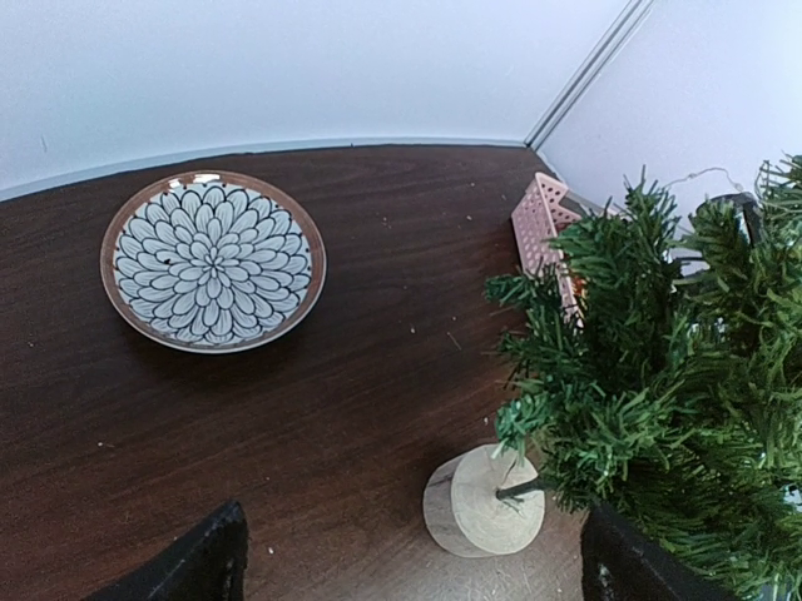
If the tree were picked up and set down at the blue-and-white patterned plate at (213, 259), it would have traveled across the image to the left.
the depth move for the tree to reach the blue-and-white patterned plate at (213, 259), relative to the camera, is farther
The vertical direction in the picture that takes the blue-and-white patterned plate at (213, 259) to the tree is down.
